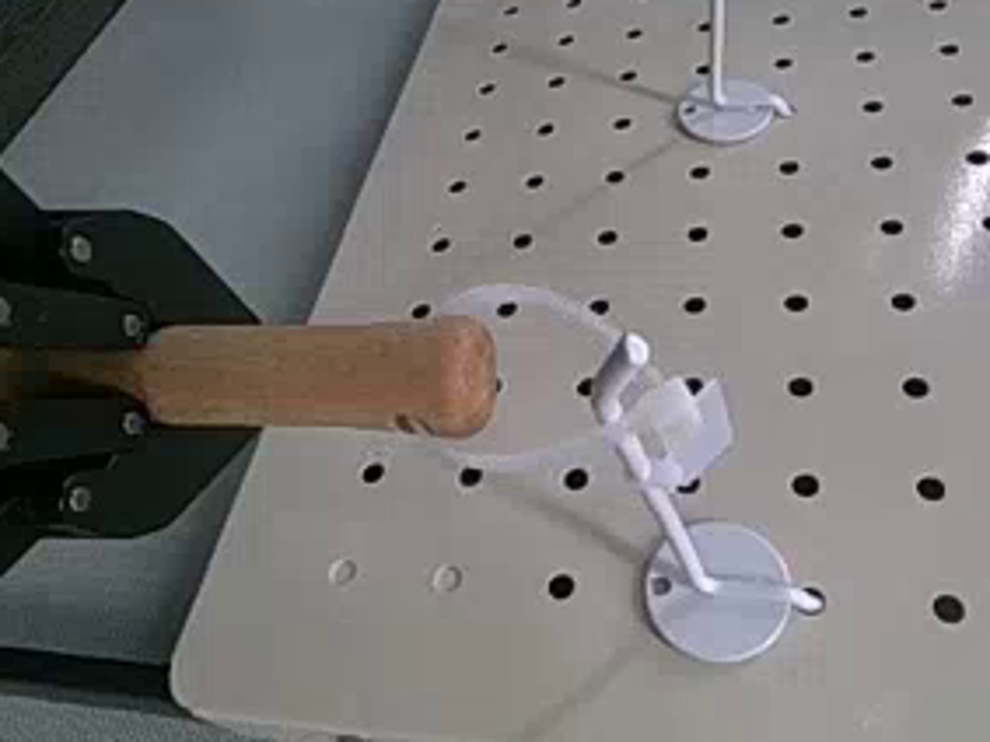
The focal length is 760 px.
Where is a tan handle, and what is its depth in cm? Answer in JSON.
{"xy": [379, 376], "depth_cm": 10.5}
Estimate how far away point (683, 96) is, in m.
0.281
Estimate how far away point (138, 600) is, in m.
0.236
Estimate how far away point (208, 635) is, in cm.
19.2
